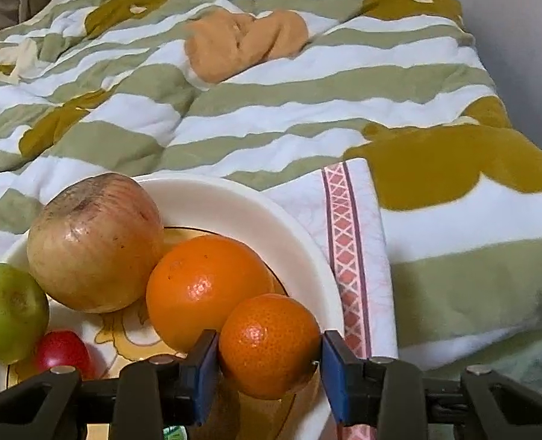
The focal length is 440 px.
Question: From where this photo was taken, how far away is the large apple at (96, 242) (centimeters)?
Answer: 19.3

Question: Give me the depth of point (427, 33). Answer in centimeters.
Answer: 69.8

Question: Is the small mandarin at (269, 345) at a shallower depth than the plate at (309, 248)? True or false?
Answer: true

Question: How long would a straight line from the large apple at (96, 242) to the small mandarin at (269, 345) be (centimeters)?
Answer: 10.9

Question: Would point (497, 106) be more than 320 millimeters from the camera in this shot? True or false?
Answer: true

